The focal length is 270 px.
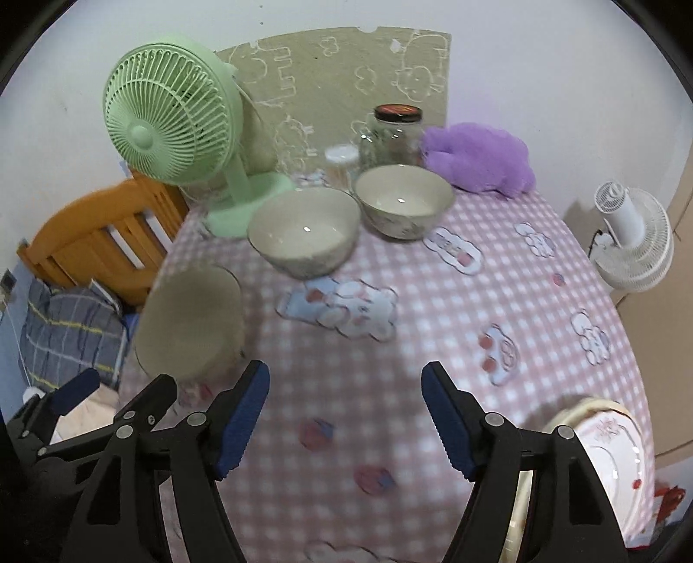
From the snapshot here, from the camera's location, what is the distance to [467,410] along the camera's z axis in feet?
0.254

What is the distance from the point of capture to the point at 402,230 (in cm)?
29.1

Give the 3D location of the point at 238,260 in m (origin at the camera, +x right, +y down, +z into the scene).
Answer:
(-0.148, -0.051, 0.349)

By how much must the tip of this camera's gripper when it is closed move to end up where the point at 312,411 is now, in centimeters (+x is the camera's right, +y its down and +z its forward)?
(-3.0, 6.8, 9.7)

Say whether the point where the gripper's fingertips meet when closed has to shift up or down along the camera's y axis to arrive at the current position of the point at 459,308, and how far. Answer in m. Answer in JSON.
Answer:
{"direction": "up", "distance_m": 0.024}

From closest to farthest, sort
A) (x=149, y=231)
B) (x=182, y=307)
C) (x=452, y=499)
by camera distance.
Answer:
(x=452, y=499), (x=182, y=307), (x=149, y=231)

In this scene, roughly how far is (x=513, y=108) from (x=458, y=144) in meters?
0.173

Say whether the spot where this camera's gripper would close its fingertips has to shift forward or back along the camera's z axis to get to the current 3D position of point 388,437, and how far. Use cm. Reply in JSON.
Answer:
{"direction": "forward", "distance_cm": 7.8}

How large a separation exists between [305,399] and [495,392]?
0.183m

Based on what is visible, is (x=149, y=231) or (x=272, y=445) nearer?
(x=272, y=445)

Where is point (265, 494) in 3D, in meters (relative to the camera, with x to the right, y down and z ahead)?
(-0.069, 0.174, 0.181)

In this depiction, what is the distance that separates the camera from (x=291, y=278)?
320 mm

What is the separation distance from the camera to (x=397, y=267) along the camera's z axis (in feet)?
1.035

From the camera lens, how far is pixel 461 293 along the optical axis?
287 mm

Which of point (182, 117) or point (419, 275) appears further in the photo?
point (419, 275)

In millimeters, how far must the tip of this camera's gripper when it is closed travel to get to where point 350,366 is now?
124

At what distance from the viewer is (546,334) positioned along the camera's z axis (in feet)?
0.796

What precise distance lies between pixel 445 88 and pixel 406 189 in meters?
0.232

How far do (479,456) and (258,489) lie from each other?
0.210 m

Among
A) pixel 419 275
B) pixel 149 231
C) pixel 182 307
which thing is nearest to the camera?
pixel 182 307

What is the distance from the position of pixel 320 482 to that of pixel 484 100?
1.998 feet

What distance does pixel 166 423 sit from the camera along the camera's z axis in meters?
0.219

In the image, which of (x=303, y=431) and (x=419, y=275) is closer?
(x=303, y=431)

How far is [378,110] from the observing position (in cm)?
31.1

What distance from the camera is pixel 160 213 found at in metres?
0.467

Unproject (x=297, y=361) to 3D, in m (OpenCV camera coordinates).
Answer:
(-0.047, 0.064, 0.257)

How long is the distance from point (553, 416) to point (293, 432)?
0.855ft
